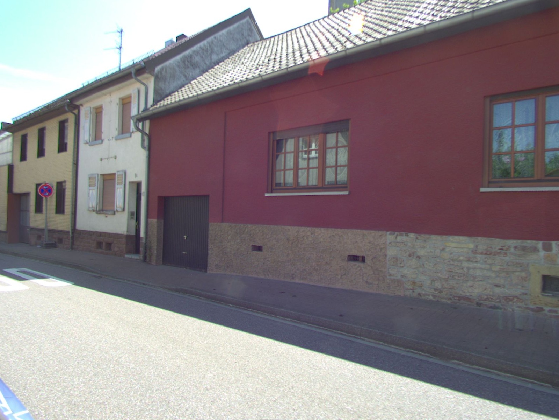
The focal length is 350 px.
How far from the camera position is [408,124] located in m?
6.40

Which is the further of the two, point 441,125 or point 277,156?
point 277,156

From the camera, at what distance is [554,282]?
521 centimetres

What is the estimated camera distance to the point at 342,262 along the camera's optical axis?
7051 mm

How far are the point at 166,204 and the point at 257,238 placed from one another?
416cm

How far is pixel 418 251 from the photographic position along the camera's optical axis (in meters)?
6.25

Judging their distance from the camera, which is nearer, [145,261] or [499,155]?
[499,155]

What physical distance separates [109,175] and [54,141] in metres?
5.31

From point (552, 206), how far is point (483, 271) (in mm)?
1310

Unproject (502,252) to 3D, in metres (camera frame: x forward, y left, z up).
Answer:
(5.50, -3.45, -0.63)

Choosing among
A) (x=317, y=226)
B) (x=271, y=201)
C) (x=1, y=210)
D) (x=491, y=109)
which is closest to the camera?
(x=491, y=109)

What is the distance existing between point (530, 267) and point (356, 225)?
9.24ft

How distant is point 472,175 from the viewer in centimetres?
578

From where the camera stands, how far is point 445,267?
233 inches

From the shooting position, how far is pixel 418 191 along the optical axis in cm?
627

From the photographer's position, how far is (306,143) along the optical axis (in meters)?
8.30

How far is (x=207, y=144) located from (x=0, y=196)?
17643mm

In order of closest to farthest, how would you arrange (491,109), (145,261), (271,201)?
(491,109), (271,201), (145,261)

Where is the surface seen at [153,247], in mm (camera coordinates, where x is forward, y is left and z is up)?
(10975, 4008, -1149)

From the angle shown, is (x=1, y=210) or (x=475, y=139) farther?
(x=1, y=210)

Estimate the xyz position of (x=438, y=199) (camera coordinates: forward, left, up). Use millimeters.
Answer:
(6069, -2727, 175)

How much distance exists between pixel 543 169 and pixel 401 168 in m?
2.06

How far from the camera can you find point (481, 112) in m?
5.74
